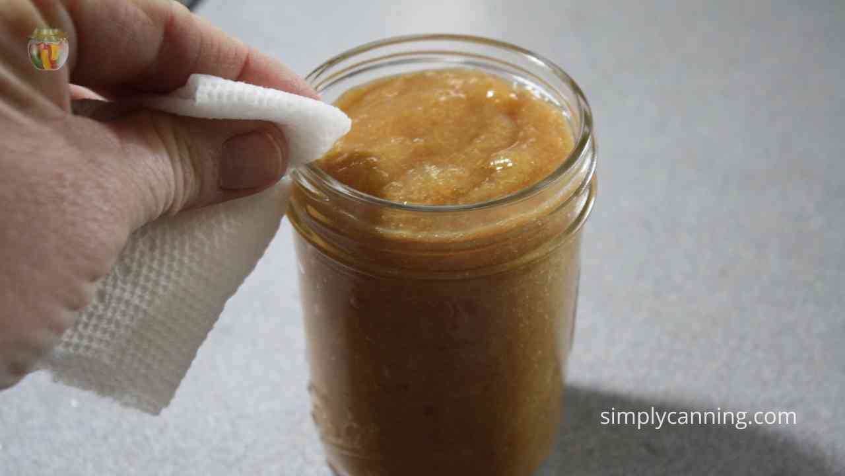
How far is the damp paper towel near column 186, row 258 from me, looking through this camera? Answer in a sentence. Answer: In camera coordinates, the damp paper towel near column 186, row 258 has a depth of 11.5 inches.
